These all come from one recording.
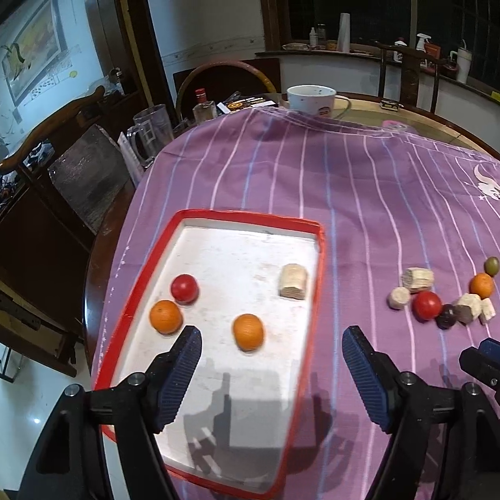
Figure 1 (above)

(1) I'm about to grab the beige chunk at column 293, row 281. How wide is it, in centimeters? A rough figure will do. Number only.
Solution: 3
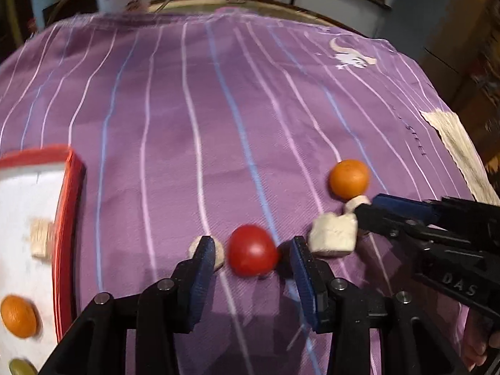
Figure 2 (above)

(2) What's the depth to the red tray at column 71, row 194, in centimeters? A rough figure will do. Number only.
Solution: 12
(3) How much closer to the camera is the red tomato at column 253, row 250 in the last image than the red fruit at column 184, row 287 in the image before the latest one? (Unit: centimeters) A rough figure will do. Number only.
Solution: 13
